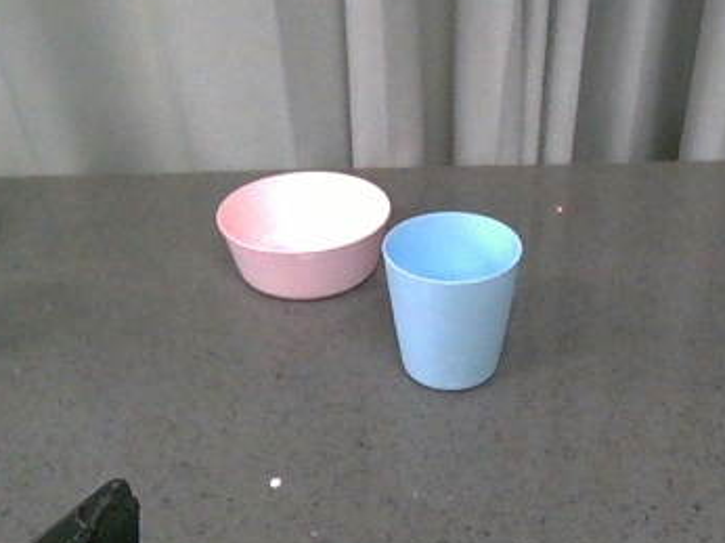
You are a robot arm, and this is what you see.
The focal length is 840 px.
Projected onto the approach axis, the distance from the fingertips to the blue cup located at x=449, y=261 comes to 37.3 centimeters.
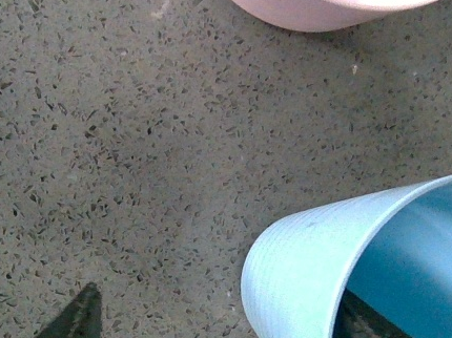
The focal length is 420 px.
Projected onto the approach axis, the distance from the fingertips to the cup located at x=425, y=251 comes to 3.2 centimeters.
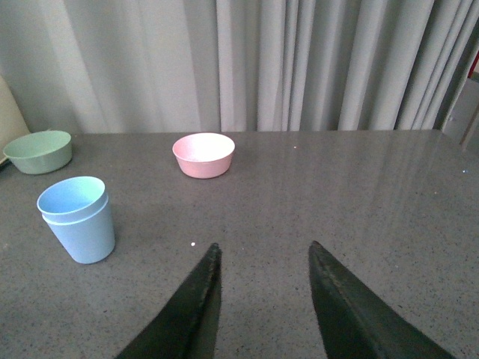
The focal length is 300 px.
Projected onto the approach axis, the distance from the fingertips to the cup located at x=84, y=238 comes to 20.1 centimeters.
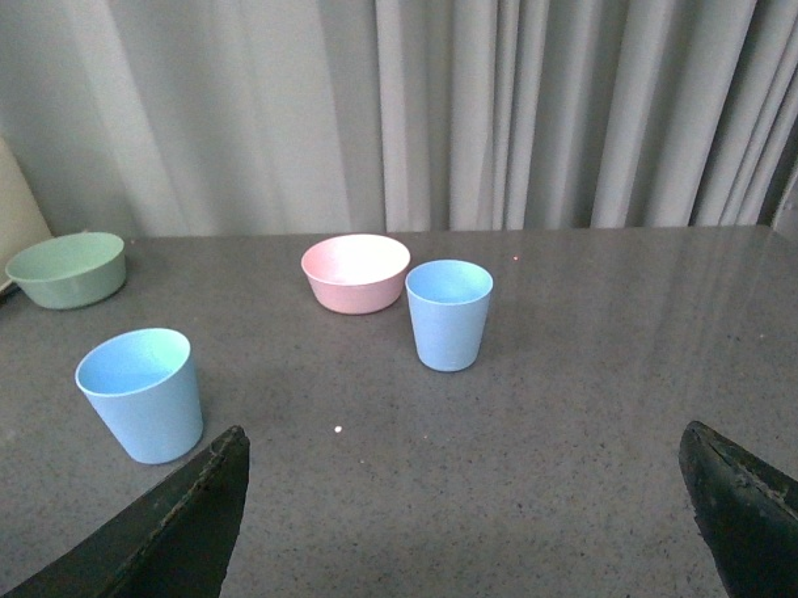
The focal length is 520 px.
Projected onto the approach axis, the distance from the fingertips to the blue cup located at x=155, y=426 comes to 20.6 centimeters.
